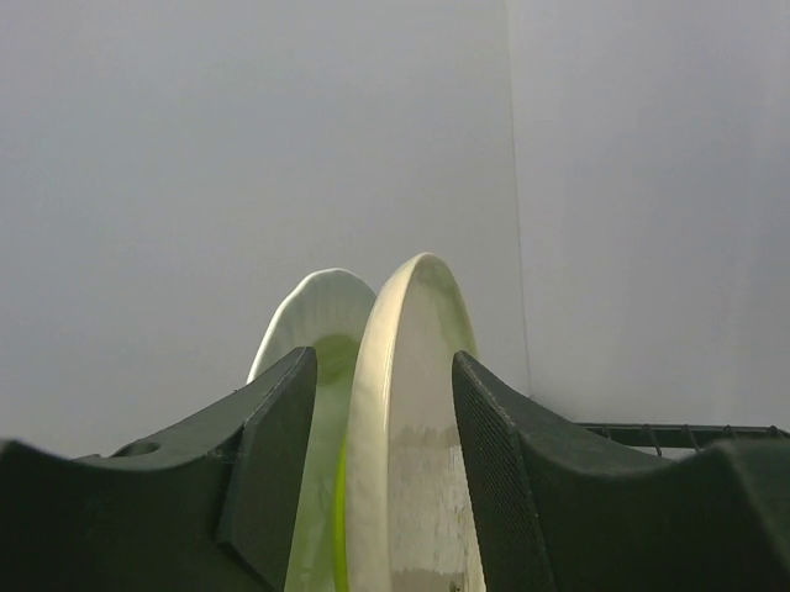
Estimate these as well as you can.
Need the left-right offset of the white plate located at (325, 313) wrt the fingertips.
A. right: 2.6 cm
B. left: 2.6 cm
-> B.
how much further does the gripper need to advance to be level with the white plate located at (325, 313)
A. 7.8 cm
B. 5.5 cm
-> B.
